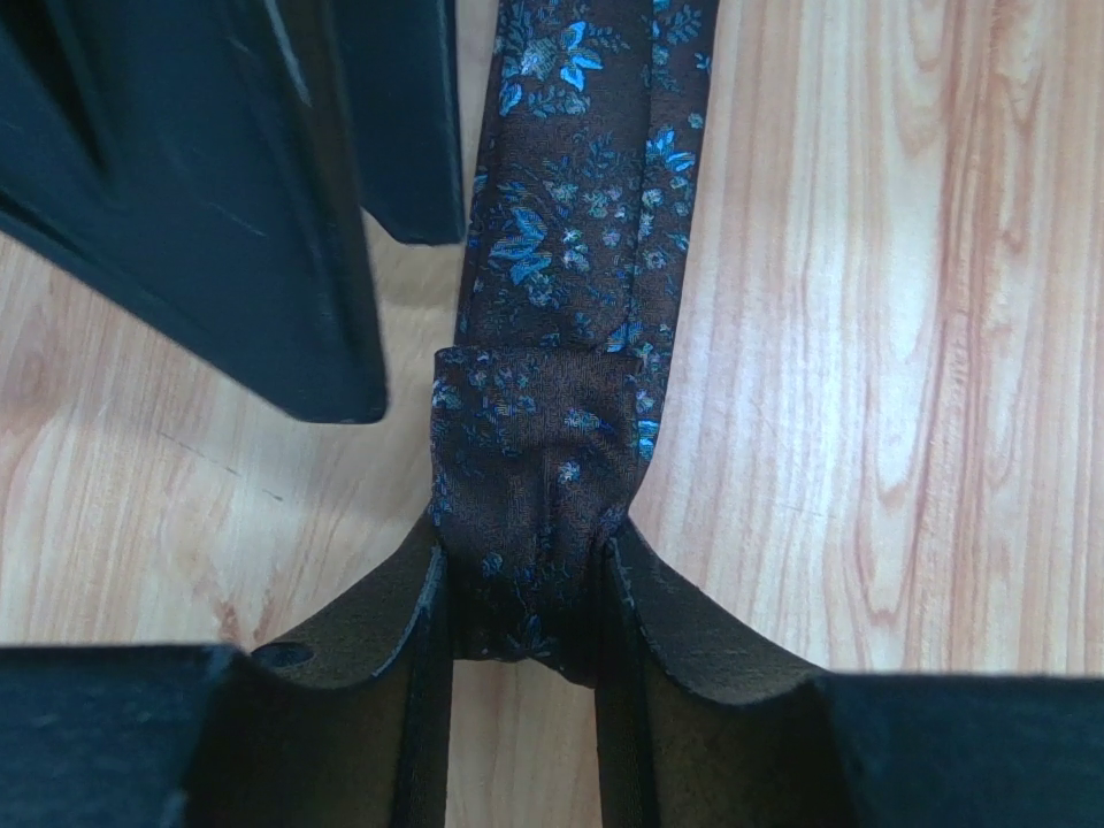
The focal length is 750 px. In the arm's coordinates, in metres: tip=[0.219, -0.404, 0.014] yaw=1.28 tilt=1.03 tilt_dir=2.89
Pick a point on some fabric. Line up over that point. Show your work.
Fabric: at (552, 372)
Spot straight below the gripper: (531, 516)
Gap right in the image ≈ 0.006 m
Gap up in the image ≈ 0.023 m
Image right, in the arm's axes = (cos(yaw), sin(yaw)) = (cos(1.28), sin(1.28)) = (0.287, 0.958)
Image up, in the arm's axes = (-sin(yaw), cos(yaw)) = (-0.958, 0.287)
Move = gap right × image right + gap up × image up = 0.006 × (0.287, 0.958) + 0.023 × (-0.958, 0.287) = (-0.020, 0.012) m
Target = tip + move = (0.219, -0.404) + (-0.020, 0.012) = (0.199, -0.392) m
Distance to move = √((-0.020)² + 0.012²) = 0.023 m
Lined up before moving (within 0.02 m)? 0.023 ≥ 0.02, so no
